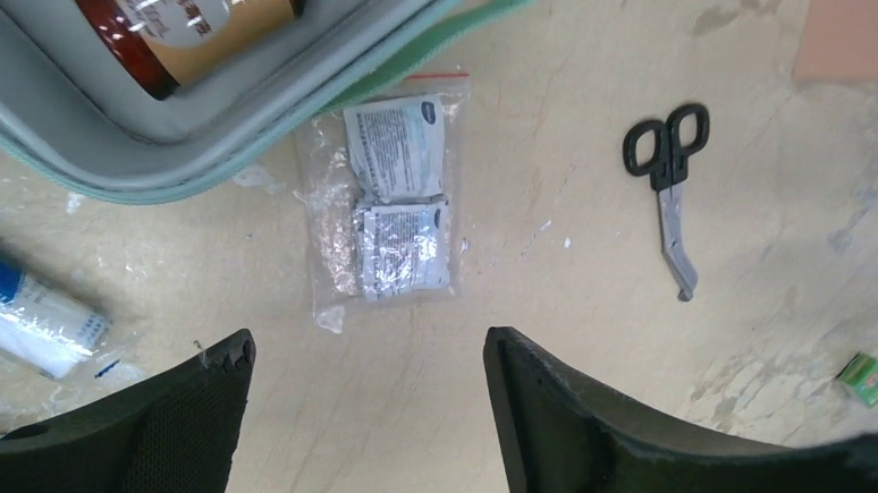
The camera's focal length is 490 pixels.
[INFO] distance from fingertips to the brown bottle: 0.119 m
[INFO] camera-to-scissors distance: 0.304 m
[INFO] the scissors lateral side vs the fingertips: right
